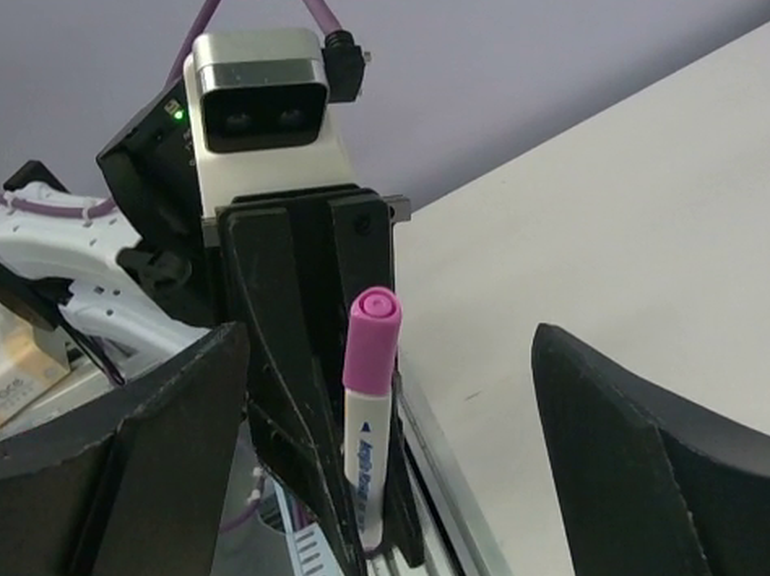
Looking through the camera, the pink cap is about 15.3 centimetres away.
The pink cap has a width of 1.2 centimetres.
